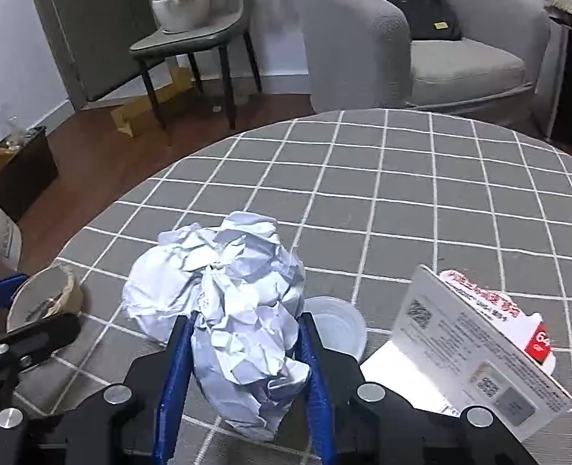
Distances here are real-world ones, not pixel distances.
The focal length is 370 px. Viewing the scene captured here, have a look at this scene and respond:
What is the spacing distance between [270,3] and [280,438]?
1.631 metres

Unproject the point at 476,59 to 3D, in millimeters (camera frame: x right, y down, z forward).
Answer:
(550, -476, 858)

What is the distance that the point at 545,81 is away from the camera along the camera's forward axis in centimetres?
109.1

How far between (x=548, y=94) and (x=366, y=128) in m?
1.333

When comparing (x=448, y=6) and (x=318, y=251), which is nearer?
(x=318, y=251)

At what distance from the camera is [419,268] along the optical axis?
0.397 ft

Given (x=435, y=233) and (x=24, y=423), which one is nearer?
(x=24, y=423)

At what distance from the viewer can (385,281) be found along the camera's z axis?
0.188 meters

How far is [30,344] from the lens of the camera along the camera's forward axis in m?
0.129

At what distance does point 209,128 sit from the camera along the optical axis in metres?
1.490

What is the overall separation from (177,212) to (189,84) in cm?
158.2

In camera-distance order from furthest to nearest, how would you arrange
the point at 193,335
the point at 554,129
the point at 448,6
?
the point at 554,129 → the point at 448,6 → the point at 193,335

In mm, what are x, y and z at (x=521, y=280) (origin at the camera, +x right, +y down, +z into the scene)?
(132, 27, 174)

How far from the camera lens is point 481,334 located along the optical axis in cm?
10.6

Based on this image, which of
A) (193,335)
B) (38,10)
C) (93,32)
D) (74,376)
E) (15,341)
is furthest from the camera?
(93,32)

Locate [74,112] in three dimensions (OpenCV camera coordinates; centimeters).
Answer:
(-136.0, -78.5, 203.0)

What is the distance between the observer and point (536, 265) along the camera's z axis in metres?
0.179

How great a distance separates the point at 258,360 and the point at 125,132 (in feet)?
5.768

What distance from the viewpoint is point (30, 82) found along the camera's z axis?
1.649m

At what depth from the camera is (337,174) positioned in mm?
259

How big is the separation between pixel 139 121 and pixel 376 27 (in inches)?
48.26

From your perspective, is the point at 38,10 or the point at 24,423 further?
the point at 38,10

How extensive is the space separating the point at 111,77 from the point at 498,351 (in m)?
2.645
